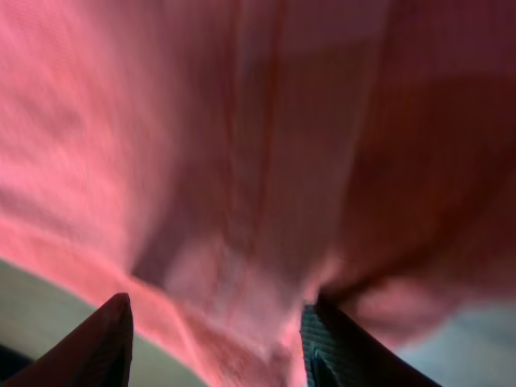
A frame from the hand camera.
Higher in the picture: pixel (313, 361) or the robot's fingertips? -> the robot's fingertips
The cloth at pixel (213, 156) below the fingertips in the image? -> no
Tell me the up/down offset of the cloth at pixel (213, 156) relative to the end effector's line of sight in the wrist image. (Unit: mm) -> 44 millimeters up
